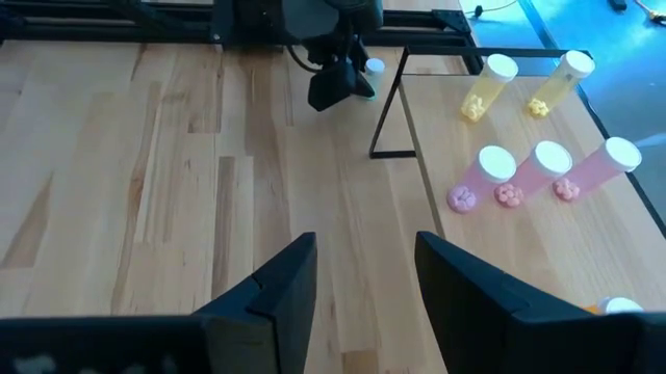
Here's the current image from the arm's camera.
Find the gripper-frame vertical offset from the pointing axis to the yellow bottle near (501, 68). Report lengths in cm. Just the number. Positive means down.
-5.1
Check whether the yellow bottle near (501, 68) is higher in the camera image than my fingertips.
yes
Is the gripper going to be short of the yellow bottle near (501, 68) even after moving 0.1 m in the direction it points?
yes
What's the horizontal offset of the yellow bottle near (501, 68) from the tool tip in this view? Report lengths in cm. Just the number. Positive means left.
-12.1
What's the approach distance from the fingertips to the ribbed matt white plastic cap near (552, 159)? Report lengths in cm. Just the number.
12.8
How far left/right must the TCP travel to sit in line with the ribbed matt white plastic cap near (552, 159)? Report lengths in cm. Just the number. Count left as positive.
-13.6
